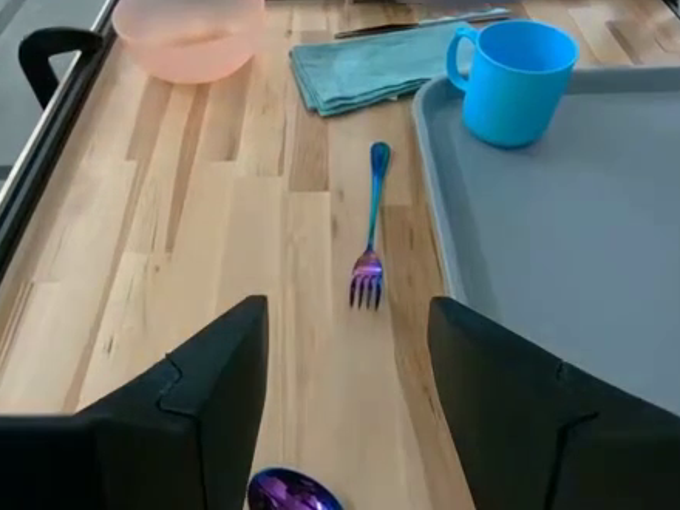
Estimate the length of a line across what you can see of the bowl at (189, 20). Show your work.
Real span ≈ 16.8 cm
Opposite edges: (115, 28), (263, 28)
Span in the image = 263 - 115 = 148 px
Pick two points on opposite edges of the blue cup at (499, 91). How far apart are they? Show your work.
Real span ≈ 11.3 cm
Opposite edges: (483, 140), (523, 21)
Span in the image = √((523 - 483)² + (140 - 21)²) = 126 px
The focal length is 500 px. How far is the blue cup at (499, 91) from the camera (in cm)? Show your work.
Depth = focal length × real span / span in the image = 500 × 11.3 / 126 = 44.8 cm
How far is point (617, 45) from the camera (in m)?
0.60
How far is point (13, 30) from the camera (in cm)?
244.0
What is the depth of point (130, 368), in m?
0.36
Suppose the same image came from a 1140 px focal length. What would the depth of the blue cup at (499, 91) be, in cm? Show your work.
Depth = focal length × real span / span in the image = 1140 × 11.3 / 126 = 102.2 cm
